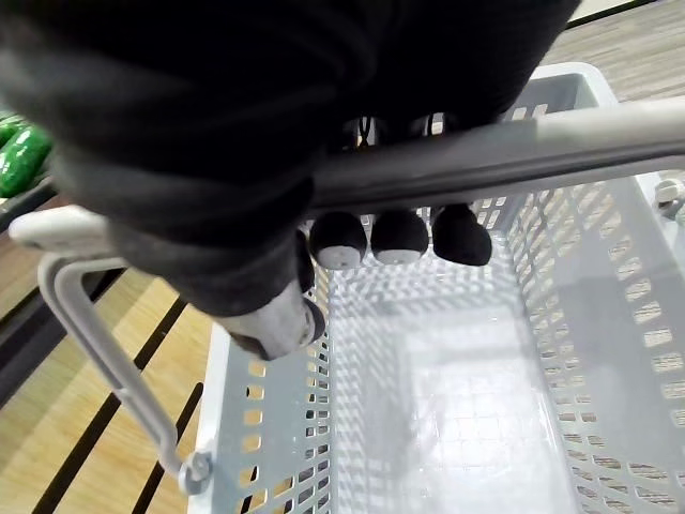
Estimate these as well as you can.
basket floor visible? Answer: Yes
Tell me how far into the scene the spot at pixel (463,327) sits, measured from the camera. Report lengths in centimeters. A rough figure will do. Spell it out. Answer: Thirty-four centimetres
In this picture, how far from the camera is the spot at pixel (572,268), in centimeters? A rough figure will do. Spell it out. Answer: Twenty-four centimetres
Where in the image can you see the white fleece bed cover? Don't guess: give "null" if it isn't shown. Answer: null
